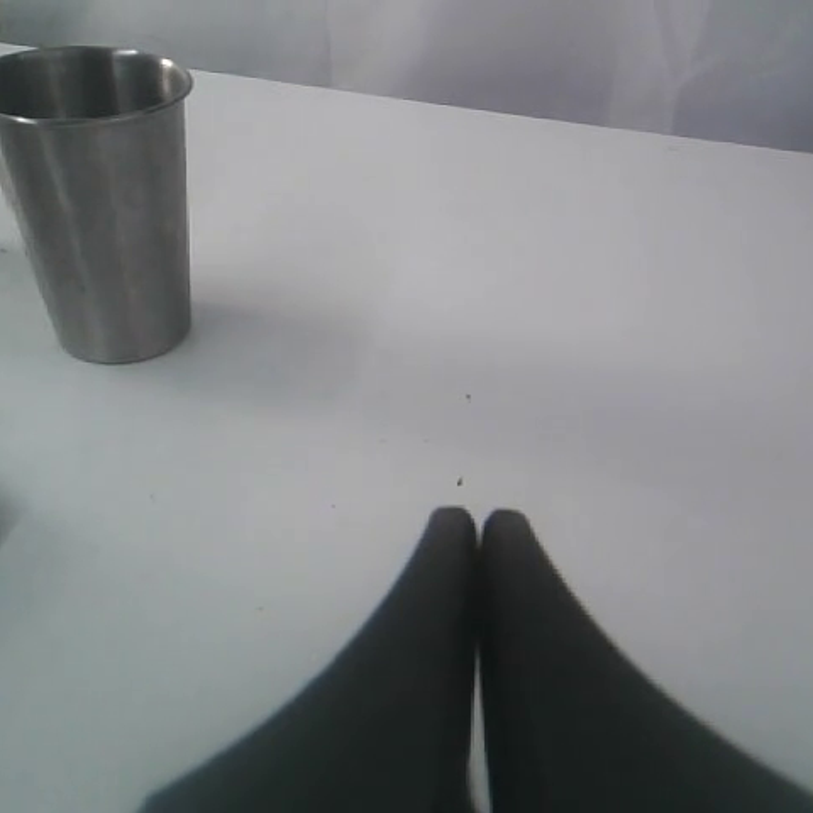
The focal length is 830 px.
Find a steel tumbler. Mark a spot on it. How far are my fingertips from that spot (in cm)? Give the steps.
Where the fingertips would meet: pixel (479, 605), depth ≈ 12.0 cm
Steel tumbler: pixel (90, 202), depth ≈ 33.8 cm
Ahead = object depth - fingertip depth = 33.8 - 12.0 = 21.8 cm
Right of the fingertips ≈ -15.3 cm
Down from the fingertips ≈ -10.1 cm
Distance = sqrt(ahead^2 + right^2 + down^2) = sqrt(21.8^2 + (-15.3)^2 + (-10.1)^2) = 28.5 cm
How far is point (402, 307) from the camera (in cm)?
46.0
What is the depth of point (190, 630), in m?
0.287
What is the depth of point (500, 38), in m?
0.731
